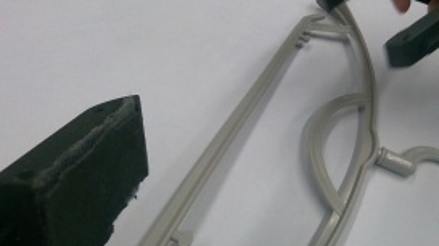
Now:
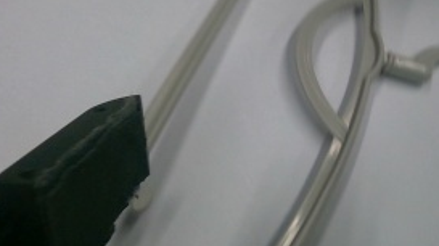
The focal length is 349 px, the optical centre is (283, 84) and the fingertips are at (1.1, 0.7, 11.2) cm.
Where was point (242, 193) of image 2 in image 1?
out of view
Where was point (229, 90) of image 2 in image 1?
[253, 163]
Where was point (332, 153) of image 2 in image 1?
[331, 223]
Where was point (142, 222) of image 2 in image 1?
out of view
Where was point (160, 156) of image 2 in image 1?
[196, 210]
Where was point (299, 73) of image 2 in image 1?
[310, 154]
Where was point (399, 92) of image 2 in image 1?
[389, 181]
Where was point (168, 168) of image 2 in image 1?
[201, 219]
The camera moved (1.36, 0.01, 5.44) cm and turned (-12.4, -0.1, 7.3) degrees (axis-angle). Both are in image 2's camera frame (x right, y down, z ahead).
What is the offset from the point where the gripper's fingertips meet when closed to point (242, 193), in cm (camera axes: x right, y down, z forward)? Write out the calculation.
In image 1: out of view, so can't triangulate
Depth by eye ≈ 15.6 cm
Right of the camera = (x − centre x) × depth / focal length = (242 − 283) × 15.6 / 349 = -1.8 cm
Down from the camera = (y − centre y) × depth / focal length = (193 − 84) × 15.6 / 349 = 4.9 cm
Offset = (right, down, depth) − fingertips = (-1.8, 4.9, 15.6) − (1.1, 0.7, 11.2) = (-2.9, 4.2, 4.4) cm
Would the fingertips close on that exact spot? no
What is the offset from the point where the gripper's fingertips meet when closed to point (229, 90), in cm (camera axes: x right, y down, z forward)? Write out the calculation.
In image 1: (253, 163)
Lens distortion: small
Without the rotation = (253, 163) rotated by (12.4, 0.1, -7.3) degrees = (260, 89)
Disparity in x = 260 − 229 = 31 px
Pixels from centre = 260 − 283 = -23 px
Depth = (focal length × move right − pixels from centre × move ahead) / disparity = (349 × 1.36 − (-23) × 5.44) / 31 = (474.64 − (-125.12)) / 31 = 599.76 / 31 = 19.3 cm
Right of the camera = (x − centre x) × depth / focal length = (229 − 283) × 19.3 / 349 = -3.0 cm
Down from the camera = (y − centre y) × depth / focal length = (90 − 84) × 19.3 / 349 = 0.3 cm
Offset = (right, down, depth) − fingertips = (-3.0, 0.3, 19.3) − (1.1, 0.7, 11.2) = (-4.1, -0.4, 8.1) cm
Would the fingertips close on that exact spot? no
